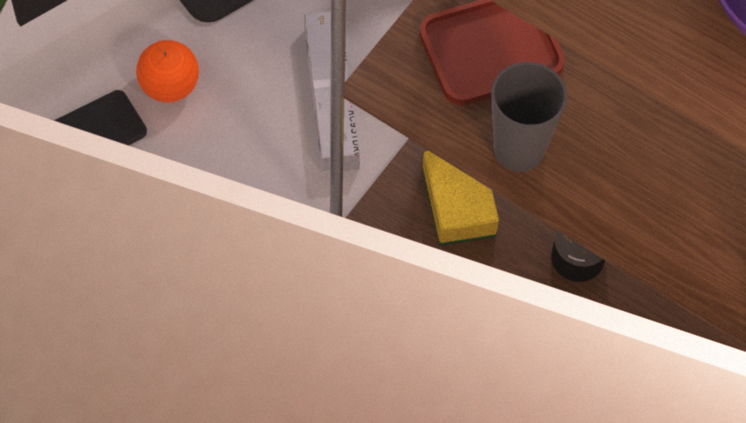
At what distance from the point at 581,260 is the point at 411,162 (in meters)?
0.241

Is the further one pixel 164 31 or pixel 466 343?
pixel 164 31

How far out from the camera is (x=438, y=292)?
5.365ft

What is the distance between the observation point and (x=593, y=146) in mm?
1898

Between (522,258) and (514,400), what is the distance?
0.421m

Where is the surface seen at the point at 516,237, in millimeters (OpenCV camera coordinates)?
(161, 29, 2191)

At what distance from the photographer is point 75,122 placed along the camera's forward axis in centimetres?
224.4

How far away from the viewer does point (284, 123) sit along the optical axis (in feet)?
7.409

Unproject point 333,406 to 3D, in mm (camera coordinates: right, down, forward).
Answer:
(-39, 195, 1952)

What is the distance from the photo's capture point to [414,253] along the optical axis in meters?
1.611

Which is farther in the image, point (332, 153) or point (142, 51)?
point (142, 51)

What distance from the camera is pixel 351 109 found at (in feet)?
7.307

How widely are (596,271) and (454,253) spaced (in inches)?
6.27

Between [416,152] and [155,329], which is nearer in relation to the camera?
[155,329]

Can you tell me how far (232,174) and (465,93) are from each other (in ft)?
1.326

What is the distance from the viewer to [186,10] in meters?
2.326

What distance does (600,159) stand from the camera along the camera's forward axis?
1892 mm

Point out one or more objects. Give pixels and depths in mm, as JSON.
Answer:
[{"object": "tray", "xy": [482, 48], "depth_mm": 1943}]
